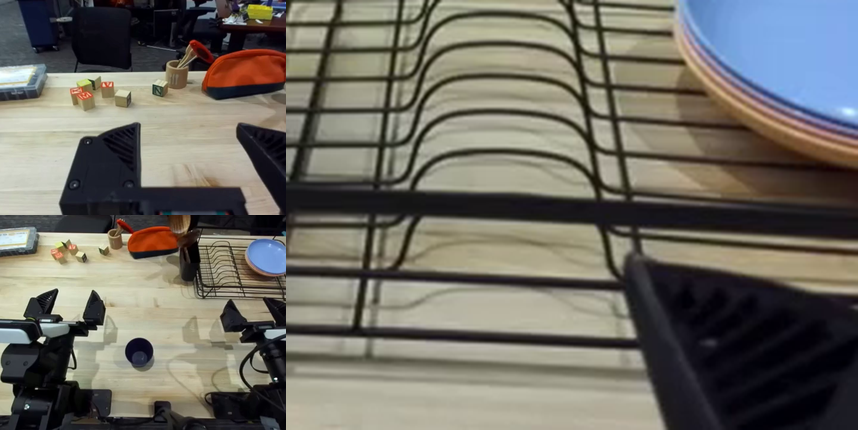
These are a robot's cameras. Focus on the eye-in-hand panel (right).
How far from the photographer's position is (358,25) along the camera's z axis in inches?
21.17

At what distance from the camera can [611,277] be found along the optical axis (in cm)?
41.1

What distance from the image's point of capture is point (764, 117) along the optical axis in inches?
17.08

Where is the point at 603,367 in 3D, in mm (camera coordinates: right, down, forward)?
(11, 58, 376)

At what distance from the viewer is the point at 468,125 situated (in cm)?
48.1

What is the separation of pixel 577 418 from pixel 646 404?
0.086 ft

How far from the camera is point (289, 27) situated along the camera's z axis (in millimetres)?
530

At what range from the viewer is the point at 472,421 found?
0.350 m

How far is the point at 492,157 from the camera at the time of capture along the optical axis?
46.3cm

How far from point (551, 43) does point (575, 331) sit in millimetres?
210

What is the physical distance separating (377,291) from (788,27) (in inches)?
10.21

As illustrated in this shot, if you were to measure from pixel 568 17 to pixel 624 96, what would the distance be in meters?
0.073

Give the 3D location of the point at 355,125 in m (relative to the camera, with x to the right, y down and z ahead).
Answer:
(-0.108, -0.045, 0.471)

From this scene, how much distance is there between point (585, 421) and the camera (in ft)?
1.170

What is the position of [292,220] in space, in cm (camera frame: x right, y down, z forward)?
(-12.3, 0.3, 41.2)

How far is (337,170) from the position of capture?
0.444 metres

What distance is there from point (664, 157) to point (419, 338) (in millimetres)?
169

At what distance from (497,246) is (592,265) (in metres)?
0.041
